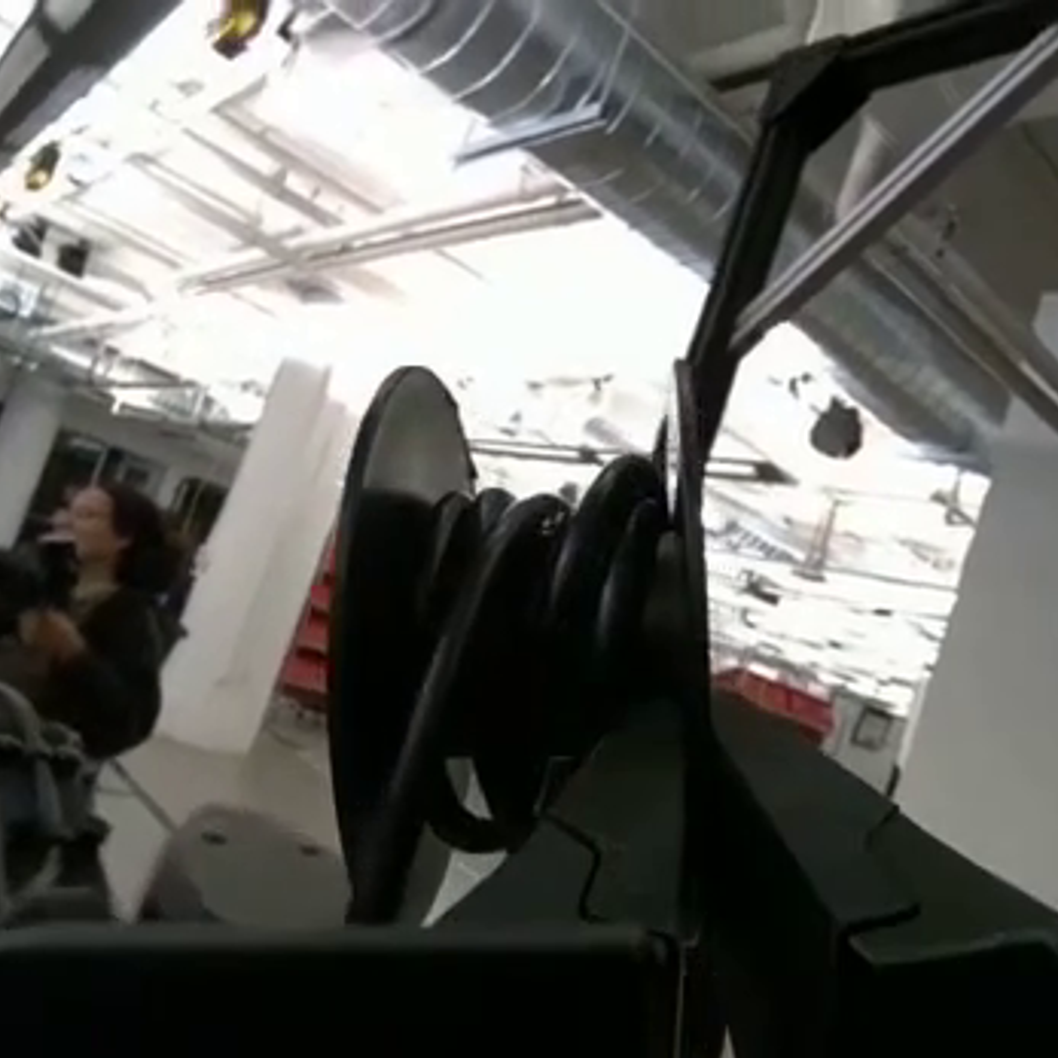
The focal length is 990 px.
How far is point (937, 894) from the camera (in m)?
0.061
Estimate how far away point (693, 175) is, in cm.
300.1
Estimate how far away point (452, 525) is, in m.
0.128
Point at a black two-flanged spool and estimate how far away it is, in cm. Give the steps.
Pixel: (489, 638)
Opposite edges: (330, 641), (650, 659)
Size in pixels = √((650 - 330)² + (659 - 641)²) = 321 px
Physical size ≈ 3.9 cm
Depth = focal length · physical size / size in pixels = 990 · 3.9 / 321 = 12.0 cm
